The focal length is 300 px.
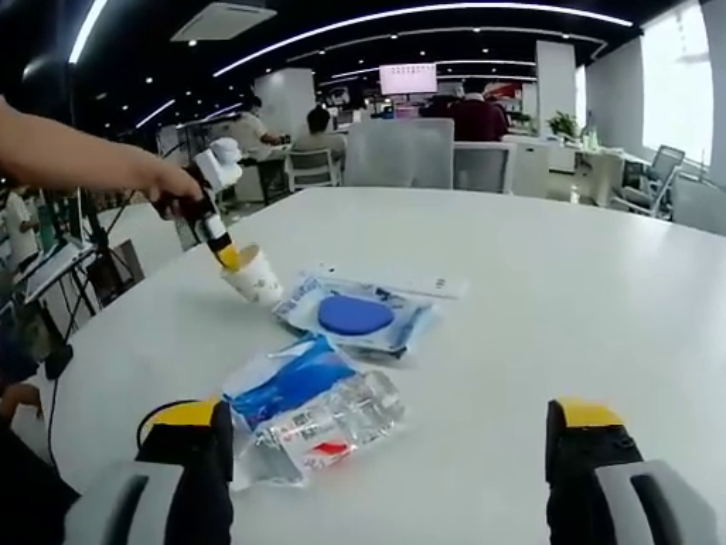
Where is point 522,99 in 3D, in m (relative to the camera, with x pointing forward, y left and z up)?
(4.464, -3.013, 3.345)

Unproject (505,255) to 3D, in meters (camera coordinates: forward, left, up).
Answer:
(0.547, -0.282, 0.034)

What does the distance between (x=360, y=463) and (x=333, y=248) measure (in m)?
0.481

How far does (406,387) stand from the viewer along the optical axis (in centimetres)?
31.4

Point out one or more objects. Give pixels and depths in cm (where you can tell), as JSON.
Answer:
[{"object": "table", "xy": [612, 295], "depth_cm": 38.4}, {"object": "white power strip", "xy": [392, 282], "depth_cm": 50.8}, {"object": "blue-and-clear packet", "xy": [314, 401]}]

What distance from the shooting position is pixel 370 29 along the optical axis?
3.891m

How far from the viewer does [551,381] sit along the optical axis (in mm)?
278

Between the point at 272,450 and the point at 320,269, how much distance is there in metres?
0.400

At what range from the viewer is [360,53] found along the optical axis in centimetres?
485.5

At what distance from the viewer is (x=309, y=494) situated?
0.692 ft

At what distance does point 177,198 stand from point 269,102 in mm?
5647

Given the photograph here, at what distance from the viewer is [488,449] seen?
0.747 ft

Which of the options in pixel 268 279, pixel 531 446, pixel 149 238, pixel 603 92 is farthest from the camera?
pixel 603 92

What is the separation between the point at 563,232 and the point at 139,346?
0.944 meters

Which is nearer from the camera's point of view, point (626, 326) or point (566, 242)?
point (626, 326)

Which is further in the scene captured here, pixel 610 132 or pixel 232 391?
pixel 610 132

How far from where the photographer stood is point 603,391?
0.242 meters

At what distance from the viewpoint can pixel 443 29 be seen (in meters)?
3.673
